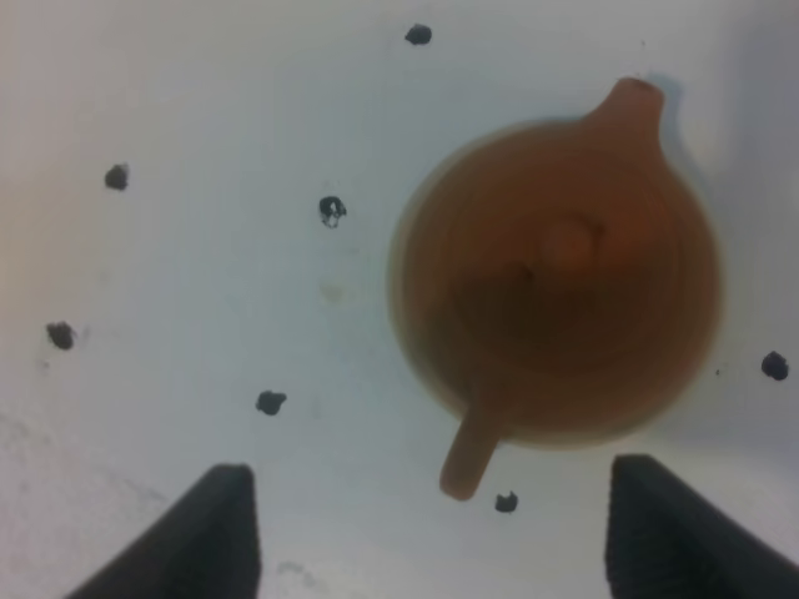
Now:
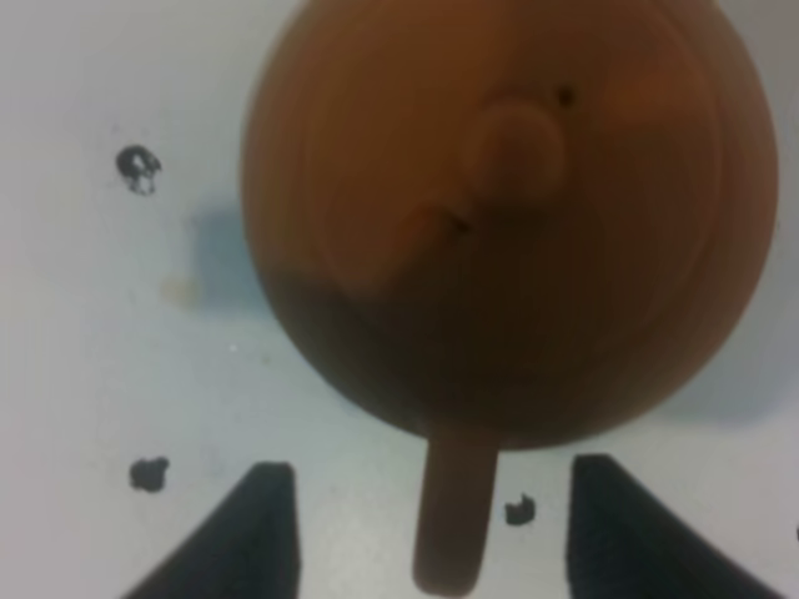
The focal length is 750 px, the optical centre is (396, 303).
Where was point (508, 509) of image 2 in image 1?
[499, 498]
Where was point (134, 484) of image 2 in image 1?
[258, 405]
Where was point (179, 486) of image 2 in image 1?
[286, 416]
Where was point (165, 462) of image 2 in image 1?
[284, 397]
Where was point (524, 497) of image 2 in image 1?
[512, 493]
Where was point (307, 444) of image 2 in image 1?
[379, 414]
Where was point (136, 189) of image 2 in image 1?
[326, 222]
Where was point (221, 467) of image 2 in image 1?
[318, 412]
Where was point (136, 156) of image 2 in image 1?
[333, 203]
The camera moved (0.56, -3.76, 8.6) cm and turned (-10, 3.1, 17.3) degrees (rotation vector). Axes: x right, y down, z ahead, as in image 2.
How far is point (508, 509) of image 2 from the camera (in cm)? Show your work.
Same point in image 1: (499, 498)
Lens distortion: small
Corrected for the turn = (499, 498) rotated by (10, -3.1, -17.3) degrees = (489, 332)
Shift in y = 332 - 509 = -177 px
Pixels from centre = 332 - 303 = 29 px
Depth = (focal length · move down - pixels from centre · move ahead) / shift = (750 · (-3.76) - 29 · 8.6) / (-177) = (-2820 - 249.4) / (-177) = -3069.4 / (-177) = 17.3 cm
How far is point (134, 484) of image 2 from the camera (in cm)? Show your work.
Same point in image 1: (258, 405)
Lens distortion: small
Corrected for the turn = (258, 405) rotated by (10, -3.1, -17.3) degrees = (235, 318)
Shift in y = 318 - 484 = -166 px
Pixels from centre = 318 - 303 = 15 px
Depth = (focal length · move down - pixels from centre · move ahead) / shift = (750 · (-3.76) - 15 · 8.6) / (-166) = (-2820 - 129) / (-166) = -2949 / (-166) = 17.8 cm
